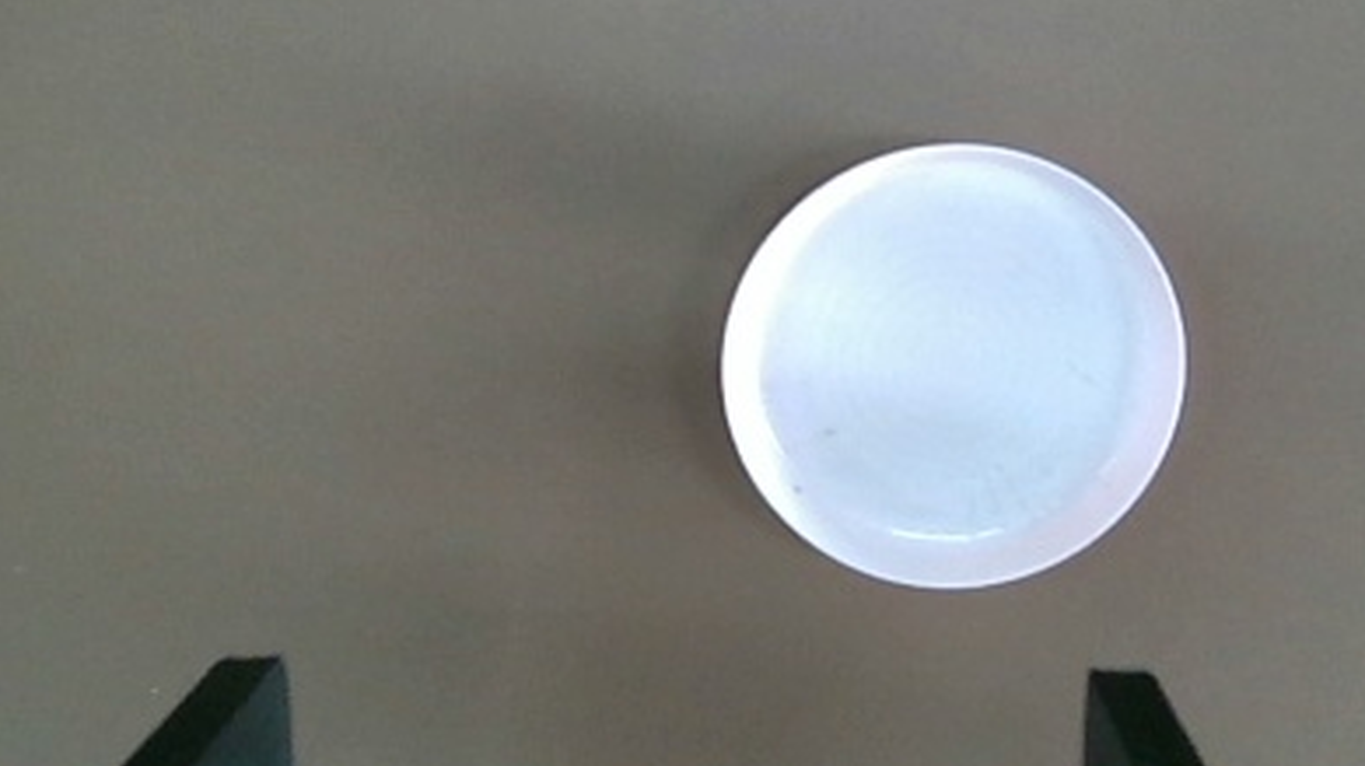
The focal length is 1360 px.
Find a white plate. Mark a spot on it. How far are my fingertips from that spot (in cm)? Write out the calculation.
Where the fingertips would meet: at (700, 701), depth ≈ 16.4 cm
White plate: at (957, 334), depth ≈ 55.3 cm
Ahead = object depth − fingertip depth = 55.3 − 16.4 = 38.9 cm
Right of the fingertips ≈ 7.9 cm
Down from the fingertips ≈ -0.9 cm
Total distance = √(ahead² + right² + down²) = √(38.9² + 7.9² + (-0.9)²) = 39.7 cm
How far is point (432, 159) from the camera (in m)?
0.550
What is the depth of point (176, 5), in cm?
54.1
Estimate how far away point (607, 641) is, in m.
0.585
